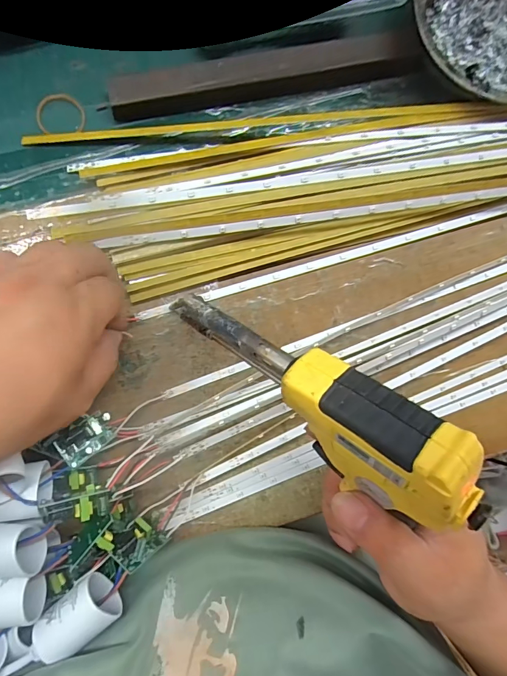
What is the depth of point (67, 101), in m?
0.263
